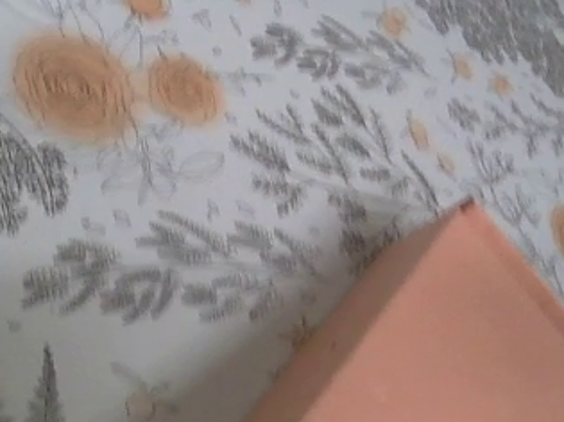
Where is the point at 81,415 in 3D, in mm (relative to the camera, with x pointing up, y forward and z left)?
(-54, 176, 53)

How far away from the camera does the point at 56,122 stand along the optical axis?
0.212m

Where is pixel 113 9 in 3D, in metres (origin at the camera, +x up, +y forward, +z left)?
(0.071, 0.247, 0.060)

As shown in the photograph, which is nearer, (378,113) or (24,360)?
(24,360)

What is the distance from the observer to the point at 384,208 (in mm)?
285

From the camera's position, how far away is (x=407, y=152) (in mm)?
311

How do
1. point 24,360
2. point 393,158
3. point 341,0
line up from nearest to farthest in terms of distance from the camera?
point 24,360
point 393,158
point 341,0

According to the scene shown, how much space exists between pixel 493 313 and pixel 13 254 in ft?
0.484

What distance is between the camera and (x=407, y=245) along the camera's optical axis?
0.816 ft

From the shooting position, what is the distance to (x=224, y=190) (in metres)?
0.240

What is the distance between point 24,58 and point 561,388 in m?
0.201

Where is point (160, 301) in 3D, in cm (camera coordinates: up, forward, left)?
(-2.7, 20.6, 3.7)

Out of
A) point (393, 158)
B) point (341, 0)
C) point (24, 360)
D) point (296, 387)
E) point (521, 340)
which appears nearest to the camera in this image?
point (24, 360)

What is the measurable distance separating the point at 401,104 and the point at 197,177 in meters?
0.127

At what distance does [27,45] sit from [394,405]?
0.156 m

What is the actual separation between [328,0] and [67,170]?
17.0cm

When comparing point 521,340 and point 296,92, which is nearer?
point 521,340

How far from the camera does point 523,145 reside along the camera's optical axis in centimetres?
37.2

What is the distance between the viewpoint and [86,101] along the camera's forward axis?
0.730ft

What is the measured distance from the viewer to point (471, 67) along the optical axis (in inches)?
14.84

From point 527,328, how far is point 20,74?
181 millimetres

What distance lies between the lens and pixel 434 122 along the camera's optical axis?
1.093 feet

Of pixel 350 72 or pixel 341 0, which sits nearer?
pixel 350 72
